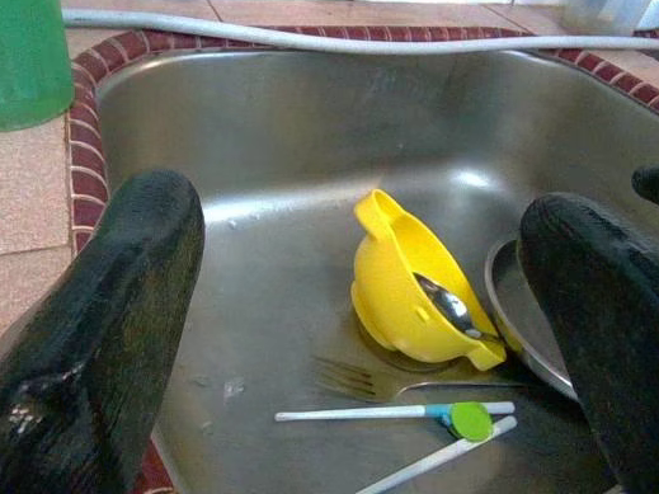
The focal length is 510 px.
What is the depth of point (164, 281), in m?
0.077
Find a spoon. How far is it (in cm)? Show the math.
Position in the image: (450, 306)
Opposite edges: (418, 273), (485, 341)
Apparent span = √((485 − 418)² + (341 − 273)²) = 95 px
Actual span ≈ 6.6 cm
Depth = focal length × actual span ÷ apparent span = 510 × 6.6 ÷ 95 = 35.4 cm
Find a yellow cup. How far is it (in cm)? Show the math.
Position in the image: (396, 313)
Opposite edges: (358, 203), (448, 360)
Apparent span = √((448 − 358)² + (360 − 203)²) = 181 px
Actual span ≈ 12.3 cm
Depth = focal length × actual span ÷ apparent span = 510 × 12.3 ÷ 181 = 34.7 cm
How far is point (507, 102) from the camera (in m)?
0.488
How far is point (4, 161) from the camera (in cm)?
21.9
